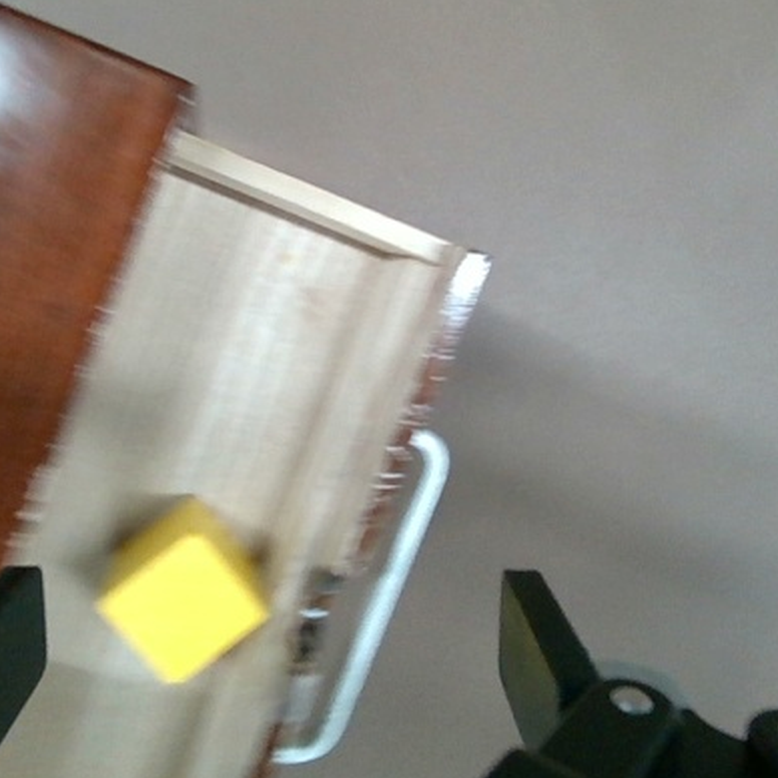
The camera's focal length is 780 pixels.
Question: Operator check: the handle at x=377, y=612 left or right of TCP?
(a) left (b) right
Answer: (b)

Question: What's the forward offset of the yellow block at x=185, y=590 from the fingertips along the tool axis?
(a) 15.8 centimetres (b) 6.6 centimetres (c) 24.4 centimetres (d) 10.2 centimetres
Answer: (a)

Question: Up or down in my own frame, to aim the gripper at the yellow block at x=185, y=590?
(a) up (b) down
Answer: (b)

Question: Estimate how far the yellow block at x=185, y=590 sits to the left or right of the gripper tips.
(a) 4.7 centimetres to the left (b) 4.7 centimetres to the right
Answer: (a)

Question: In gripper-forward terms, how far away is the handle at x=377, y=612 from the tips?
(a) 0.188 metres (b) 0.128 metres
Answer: (a)

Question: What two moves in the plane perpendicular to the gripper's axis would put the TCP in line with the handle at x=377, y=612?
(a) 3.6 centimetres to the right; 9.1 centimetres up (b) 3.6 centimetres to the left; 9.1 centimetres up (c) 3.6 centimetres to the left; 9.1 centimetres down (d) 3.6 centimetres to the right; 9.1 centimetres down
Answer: (d)

